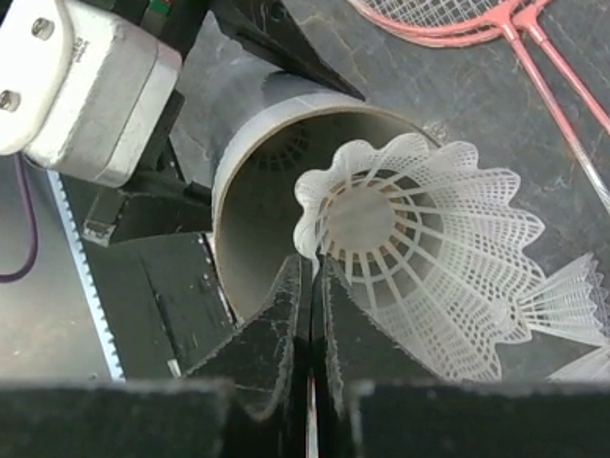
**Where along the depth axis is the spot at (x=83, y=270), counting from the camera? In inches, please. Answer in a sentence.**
The spot at (x=83, y=270) lies at roughly 22.6 in from the camera.

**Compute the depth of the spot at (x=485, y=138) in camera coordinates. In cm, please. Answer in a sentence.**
The spot at (x=485, y=138) lies at roughly 46.9 cm from the camera.

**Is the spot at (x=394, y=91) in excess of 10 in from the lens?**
Yes.

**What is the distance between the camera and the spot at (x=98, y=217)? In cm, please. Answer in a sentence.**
The range from the camera to the spot at (x=98, y=217) is 20.5 cm.

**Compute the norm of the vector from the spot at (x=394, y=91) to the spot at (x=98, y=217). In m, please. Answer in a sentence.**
Measured point to point, the spot at (x=394, y=91) and the spot at (x=98, y=217) are 0.339 m apart.

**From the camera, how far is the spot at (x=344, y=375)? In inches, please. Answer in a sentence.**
Relative to the camera, the spot at (x=344, y=375) sits at a depth of 3.2 in.

